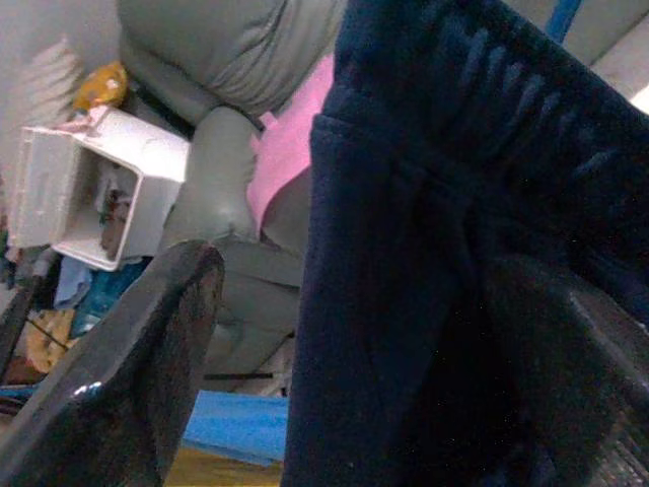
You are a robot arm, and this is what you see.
The distance between the lens and point <536, 293> is 8 centimetres.
Between point <560, 383> and point <591, 121>, the distance is 6 centimetres.
Of point <560, 383> and point <425, 229>, the one with the larger depth is point <425, 229>.
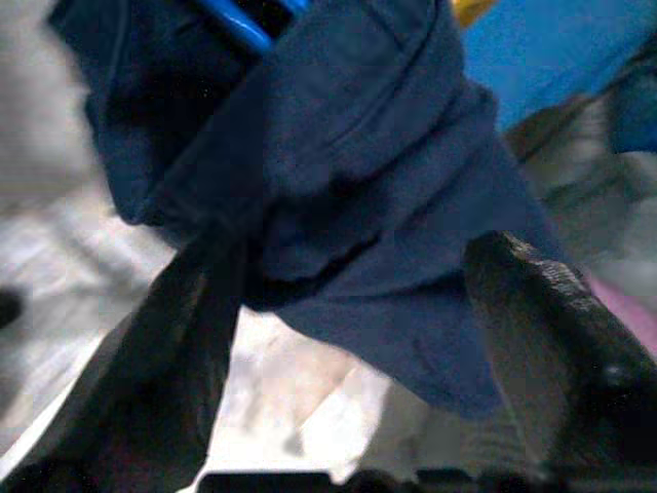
The distance between the lens and point <283, 404> is 82 centimetres.
Between point <502, 315> and point <125, 250>, the distance is 84 centimetres.
Of point <516, 242> and point <578, 313>, the one with the larger depth is point <516, 242>.
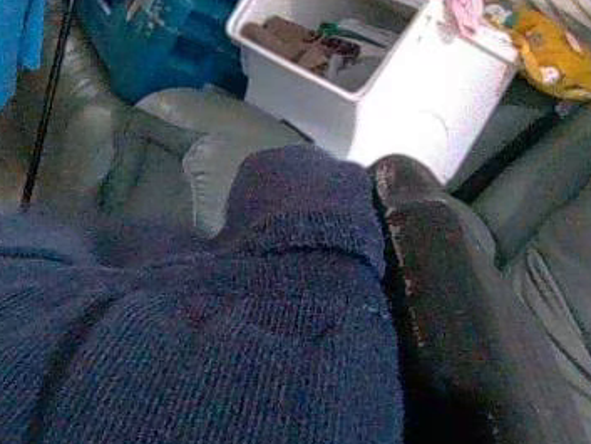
The distance between the lens and point <364, 42> is 116 centimetres.
Between point <283, 275> and point <364, 42>, the distance is 114 centimetres.
Of point <283, 275> and point <332, 4>, the one with the larger depth is point <332, 4>.
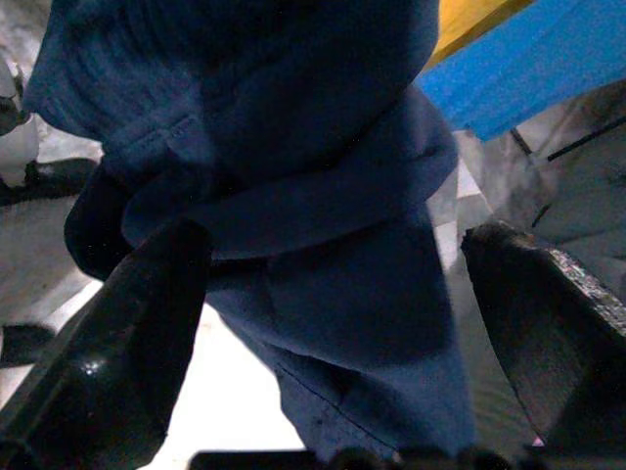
The distance between the lens and point <557, 289> is 7 centimetres.
Between point <533, 281> and point <200, 33>, the distance is 9 centimetres.
Of point <248, 217> and point <18, 235>, the one with the larger depth is point <18, 235>.
